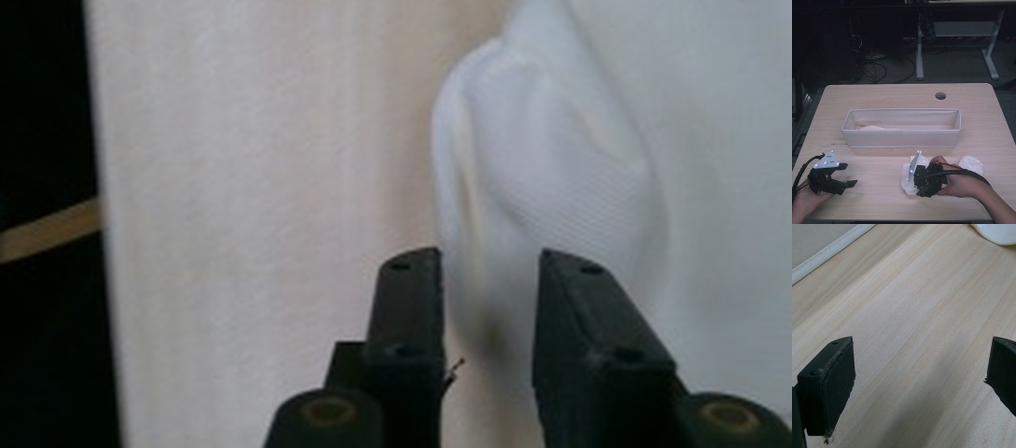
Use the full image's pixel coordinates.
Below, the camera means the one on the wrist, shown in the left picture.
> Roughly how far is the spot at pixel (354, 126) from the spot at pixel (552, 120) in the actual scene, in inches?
approx 1.9 inches
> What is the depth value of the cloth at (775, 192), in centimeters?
12.9 centimeters from the camera.
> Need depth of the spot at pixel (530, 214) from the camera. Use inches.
The camera is 4.2 inches from the spot at pixel (530, 214).
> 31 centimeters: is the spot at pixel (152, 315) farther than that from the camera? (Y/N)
N
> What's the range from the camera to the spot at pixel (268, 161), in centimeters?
It's roughly 14.0 centimeters from the lens.
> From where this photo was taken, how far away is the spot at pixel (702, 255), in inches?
It's about 5.1 inches away.
